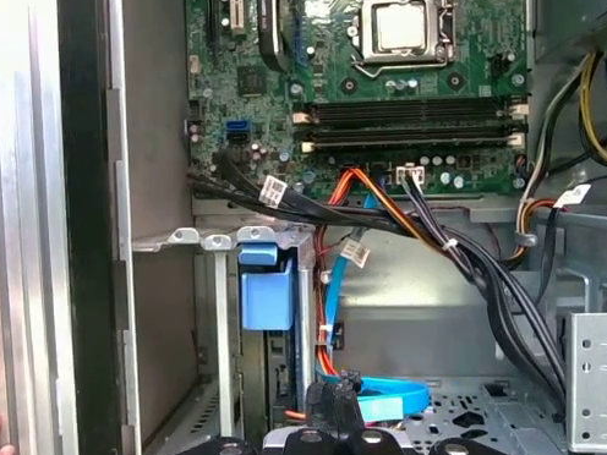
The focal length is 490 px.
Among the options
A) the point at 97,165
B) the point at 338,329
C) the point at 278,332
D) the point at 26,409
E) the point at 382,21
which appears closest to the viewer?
the point at 97,165

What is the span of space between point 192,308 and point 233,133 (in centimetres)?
13.7

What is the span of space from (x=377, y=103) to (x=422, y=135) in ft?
0.13

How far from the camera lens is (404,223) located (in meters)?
0.30

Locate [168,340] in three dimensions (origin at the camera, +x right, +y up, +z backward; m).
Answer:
(-0.088, -0.074, -0.316)

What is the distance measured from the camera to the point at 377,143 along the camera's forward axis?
0.33 metres

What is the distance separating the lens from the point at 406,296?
37.4 cm

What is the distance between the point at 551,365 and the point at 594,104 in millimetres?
200

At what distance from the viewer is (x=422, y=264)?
14.60 inches

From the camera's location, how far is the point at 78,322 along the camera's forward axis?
0.21 meters

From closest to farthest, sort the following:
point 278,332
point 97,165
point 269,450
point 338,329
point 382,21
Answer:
point 269,450, point 97,165, point 278,332, point 382,21, point 338,329

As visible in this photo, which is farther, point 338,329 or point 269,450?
point 338,329

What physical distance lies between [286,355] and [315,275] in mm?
82

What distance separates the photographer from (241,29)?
0.34 m

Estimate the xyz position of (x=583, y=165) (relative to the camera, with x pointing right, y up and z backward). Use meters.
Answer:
(0.201, 0.044, -0.345)

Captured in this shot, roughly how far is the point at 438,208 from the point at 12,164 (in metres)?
0.34

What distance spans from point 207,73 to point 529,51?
0.772ft

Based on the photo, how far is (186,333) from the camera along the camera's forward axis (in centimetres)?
35.7

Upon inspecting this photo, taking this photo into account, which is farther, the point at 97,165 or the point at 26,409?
the point at 26,409

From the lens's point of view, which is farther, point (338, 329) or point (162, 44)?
point (338, 329)

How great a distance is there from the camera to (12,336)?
16.04 inches

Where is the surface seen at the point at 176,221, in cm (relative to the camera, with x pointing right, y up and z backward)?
(-8.8, 0.4, -33.6)

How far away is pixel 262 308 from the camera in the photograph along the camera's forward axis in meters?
0.22
